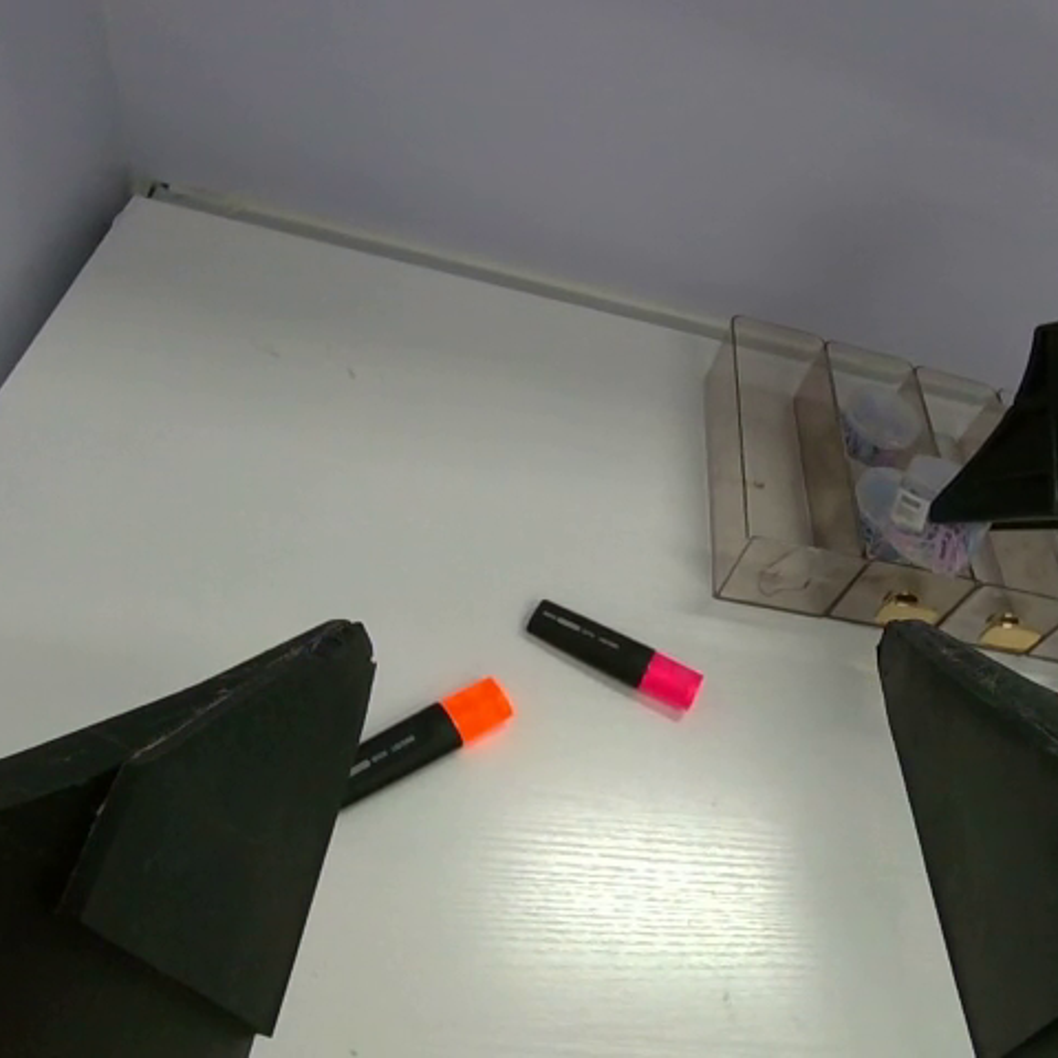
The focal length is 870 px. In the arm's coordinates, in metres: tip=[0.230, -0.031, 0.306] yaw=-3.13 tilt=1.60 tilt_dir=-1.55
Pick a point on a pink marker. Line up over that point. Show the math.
Pink marker: at (578, 638)
Going straight down, the gripper lands at: (441, 1016)
Offset right in the image ≈ 0.046 m
Offset up in the image ≈ 0.193 m
Image right, in the arm's axes = (cos(yaw), sin(yaw)) = (cos(-3.13), sin(-3.13)) = (-1.000, -0.012)
Image up, in the arm's axes = (-sin(yaw), cos(yaw)) = (0.012, -1.000)
Move = offset right × image right + offset up × image up = 0.046 × (-1.000, -0.012) + 0.193 × (0.012, -1.000) = (-0.044, -0.194) m
New position = tip + move = (0.230, -0.031) + (-0.044, -0.194) = (0.186, -0.225) m
Length of the move = √((-0.044)² + (-0.194)²) = 0.199 m
Lined up already (within 0.02 m)? 0.199 ≥ 0.02, so no
